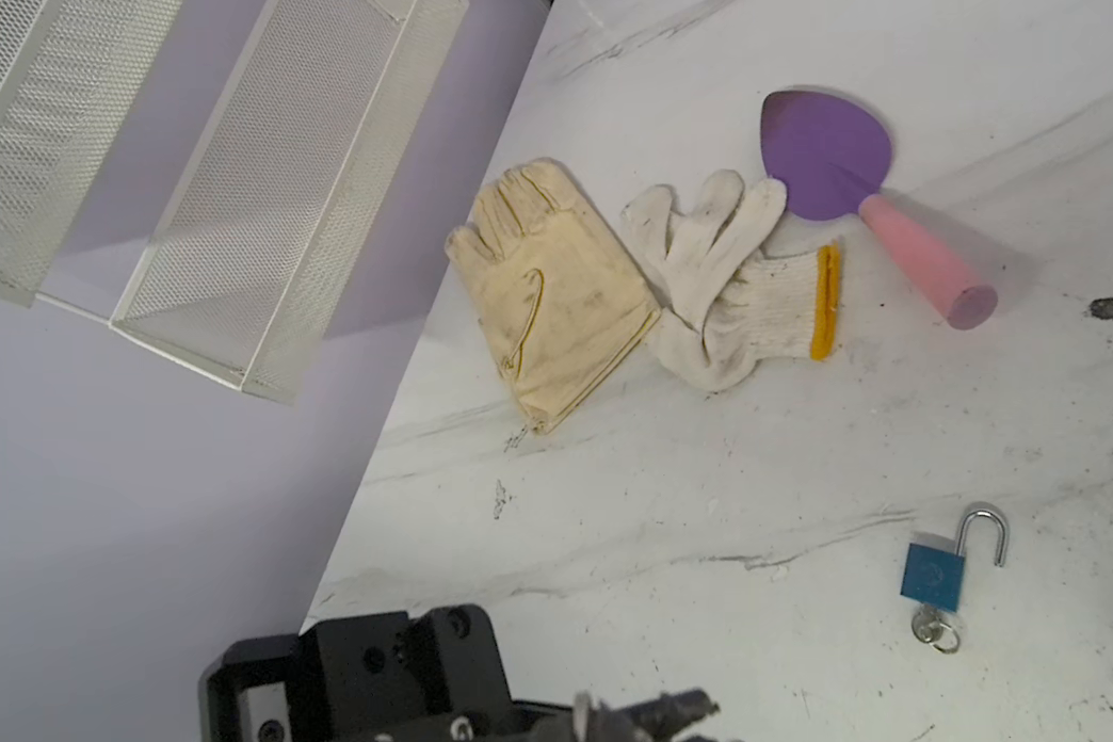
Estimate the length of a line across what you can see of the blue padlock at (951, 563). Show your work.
True size ≈ 6.7 cm
Edges: (913, 632), (984, 505)
Size in the image = √((984 - 913)² + (632 - 505)²) = 145 px
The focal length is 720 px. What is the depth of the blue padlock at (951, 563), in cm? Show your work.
Distance = focal length × true size / size in the image = 720 × 6.7 / 145 = 33.3 cm
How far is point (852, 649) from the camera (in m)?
0.360
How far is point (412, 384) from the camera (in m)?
0.657
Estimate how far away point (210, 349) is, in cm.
54.7
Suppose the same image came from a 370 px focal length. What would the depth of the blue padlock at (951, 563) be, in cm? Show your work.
Distance = focal length × true size / size in the image = 370 × 6.7 / 145 = 17.1 cm
